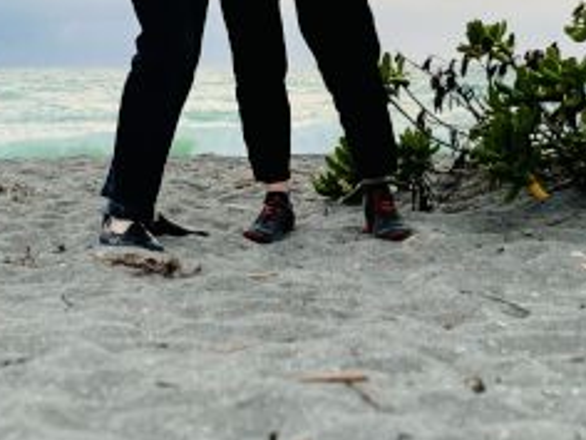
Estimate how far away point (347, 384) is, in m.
3.267
